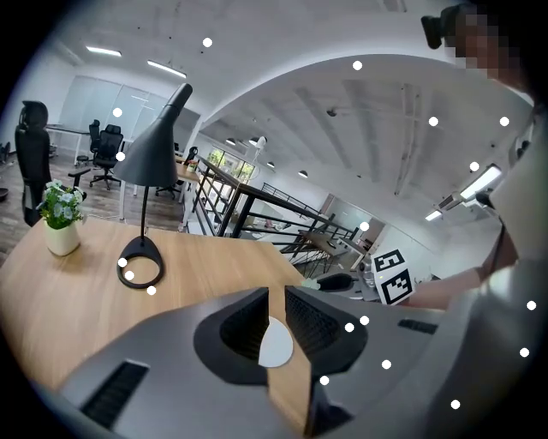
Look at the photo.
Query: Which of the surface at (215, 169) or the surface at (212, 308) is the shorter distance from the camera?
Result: The surface at (212, 308)
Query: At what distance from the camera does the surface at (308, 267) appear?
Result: 2565 millimetres
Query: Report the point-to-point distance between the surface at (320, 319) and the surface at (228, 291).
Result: 405 millimetres
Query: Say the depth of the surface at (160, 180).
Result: 186 millimetres
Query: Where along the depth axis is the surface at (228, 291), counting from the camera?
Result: 384 millimetres
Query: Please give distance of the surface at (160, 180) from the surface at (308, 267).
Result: 2735 millimetres
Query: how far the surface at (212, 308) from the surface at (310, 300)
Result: 64 millimetres
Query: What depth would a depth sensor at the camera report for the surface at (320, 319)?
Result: 65 millimetres
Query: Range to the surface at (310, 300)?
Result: 79 millimetres
